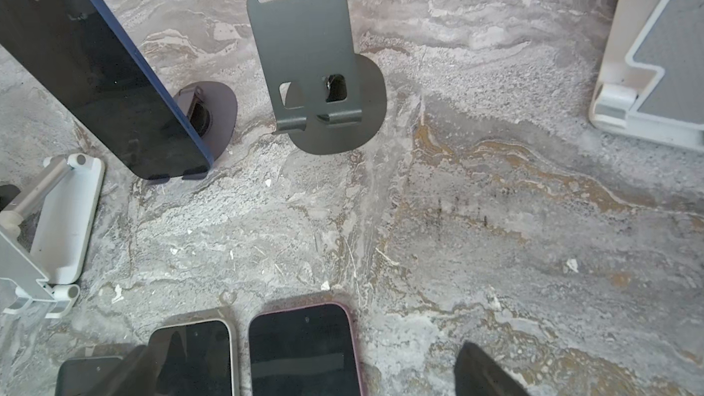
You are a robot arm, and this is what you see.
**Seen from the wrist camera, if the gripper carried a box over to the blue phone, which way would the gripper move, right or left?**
left

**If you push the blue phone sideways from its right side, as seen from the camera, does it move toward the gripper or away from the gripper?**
away from the gripper

